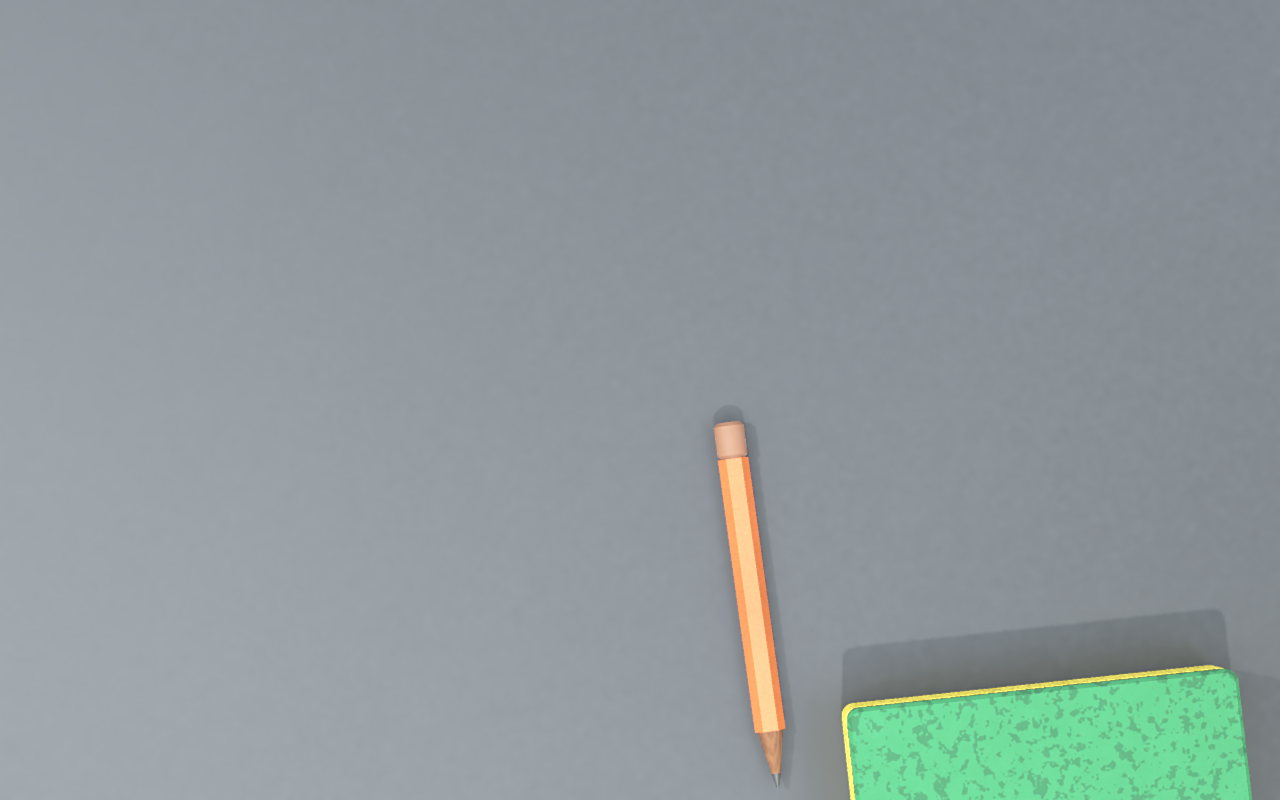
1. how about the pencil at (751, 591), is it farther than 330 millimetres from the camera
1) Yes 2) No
1)
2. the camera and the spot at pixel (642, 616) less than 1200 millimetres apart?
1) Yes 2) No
1)
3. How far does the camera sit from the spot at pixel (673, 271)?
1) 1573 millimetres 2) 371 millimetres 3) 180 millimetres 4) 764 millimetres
4)
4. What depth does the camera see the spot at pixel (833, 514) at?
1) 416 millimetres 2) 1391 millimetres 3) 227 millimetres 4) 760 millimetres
4)
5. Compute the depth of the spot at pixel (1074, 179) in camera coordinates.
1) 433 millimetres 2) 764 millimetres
2)
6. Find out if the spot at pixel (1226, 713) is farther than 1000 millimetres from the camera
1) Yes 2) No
2)
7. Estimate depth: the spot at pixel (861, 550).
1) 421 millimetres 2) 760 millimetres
2)
